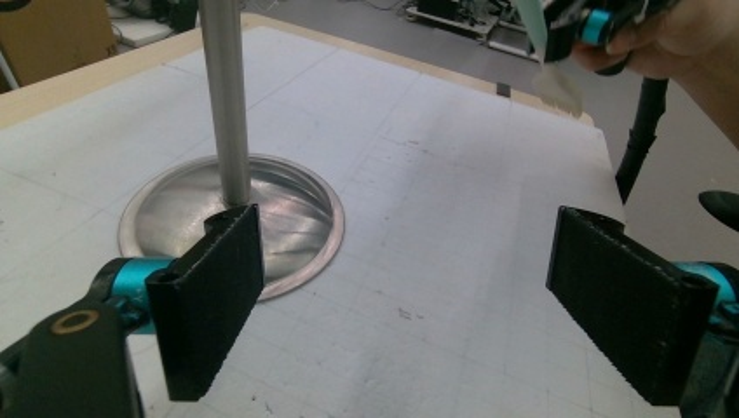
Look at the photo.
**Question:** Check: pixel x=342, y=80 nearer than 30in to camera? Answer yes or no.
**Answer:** yes

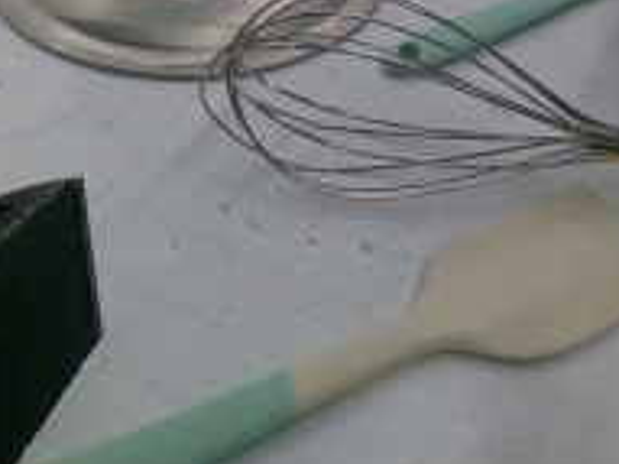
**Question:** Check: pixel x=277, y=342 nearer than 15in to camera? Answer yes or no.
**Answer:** yes

